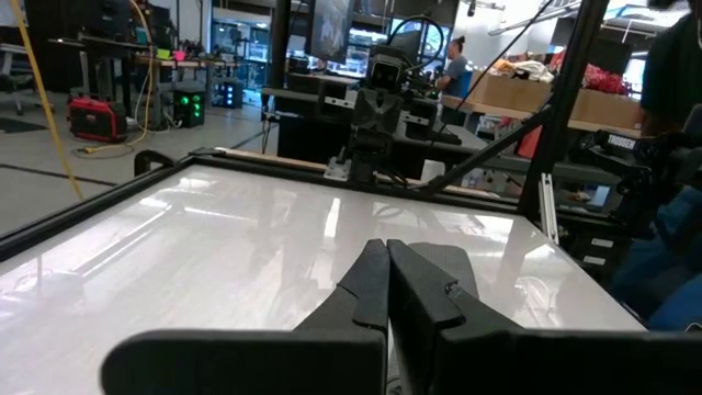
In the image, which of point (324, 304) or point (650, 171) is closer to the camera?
point (324, 304)

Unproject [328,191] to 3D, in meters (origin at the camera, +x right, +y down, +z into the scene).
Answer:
(-0.053, -0.021, 0.737)

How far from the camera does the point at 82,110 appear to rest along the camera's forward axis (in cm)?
370.4

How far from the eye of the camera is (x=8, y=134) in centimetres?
354.9

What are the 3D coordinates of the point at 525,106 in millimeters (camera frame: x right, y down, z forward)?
(1182, -650, 2428)

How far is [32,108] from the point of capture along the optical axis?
4.68 m

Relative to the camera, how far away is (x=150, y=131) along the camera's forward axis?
172.93 inches

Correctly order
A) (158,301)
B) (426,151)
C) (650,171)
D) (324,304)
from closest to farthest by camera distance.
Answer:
(324,304) < (158,301) < (650,171) < (426,151)

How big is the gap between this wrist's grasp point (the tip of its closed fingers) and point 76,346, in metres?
0.31

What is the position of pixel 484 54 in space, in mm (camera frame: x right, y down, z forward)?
(1746, -1973, 4732)

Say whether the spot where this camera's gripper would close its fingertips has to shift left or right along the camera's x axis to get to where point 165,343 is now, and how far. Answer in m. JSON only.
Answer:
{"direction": "left", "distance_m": 0.029}

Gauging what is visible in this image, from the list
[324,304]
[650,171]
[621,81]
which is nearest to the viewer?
[324,304]

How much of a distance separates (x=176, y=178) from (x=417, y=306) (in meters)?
0.71

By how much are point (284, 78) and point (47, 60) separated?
4716 millimetres

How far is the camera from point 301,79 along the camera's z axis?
1.19 meters

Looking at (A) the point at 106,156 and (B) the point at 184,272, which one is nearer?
(B) the point at 184,272

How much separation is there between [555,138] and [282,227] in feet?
1.92

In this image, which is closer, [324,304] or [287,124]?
[324,304]

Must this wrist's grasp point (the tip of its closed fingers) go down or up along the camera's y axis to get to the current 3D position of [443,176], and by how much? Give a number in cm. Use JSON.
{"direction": "up", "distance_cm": 7.5}

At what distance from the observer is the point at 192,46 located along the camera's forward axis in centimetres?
461.6

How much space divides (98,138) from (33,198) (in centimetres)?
166.0

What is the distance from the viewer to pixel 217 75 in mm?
5109

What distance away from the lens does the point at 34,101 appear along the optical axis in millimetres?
4530

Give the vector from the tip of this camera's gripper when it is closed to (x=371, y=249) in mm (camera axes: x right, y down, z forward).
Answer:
(-5, -6, -12)

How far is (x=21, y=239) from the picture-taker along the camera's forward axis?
396mm

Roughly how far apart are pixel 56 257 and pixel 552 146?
841mm

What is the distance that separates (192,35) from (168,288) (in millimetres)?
5328
